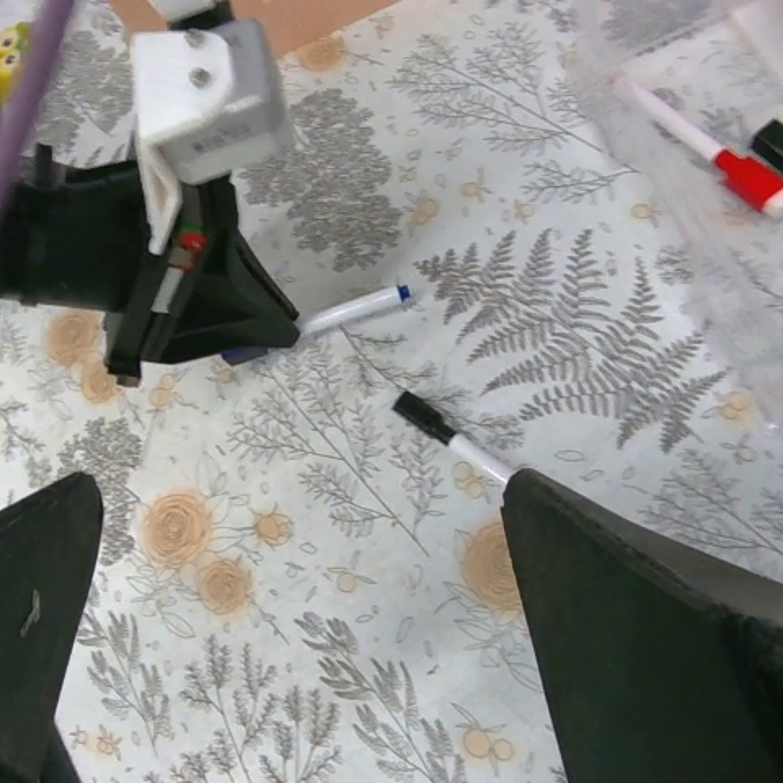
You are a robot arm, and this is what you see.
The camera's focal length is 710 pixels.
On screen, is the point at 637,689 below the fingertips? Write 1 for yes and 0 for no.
1
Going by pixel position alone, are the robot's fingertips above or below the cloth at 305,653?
above
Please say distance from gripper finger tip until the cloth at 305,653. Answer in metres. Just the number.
0.213
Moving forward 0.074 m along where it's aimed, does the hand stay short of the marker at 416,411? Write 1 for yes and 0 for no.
1
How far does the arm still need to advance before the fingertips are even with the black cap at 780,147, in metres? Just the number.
0.213
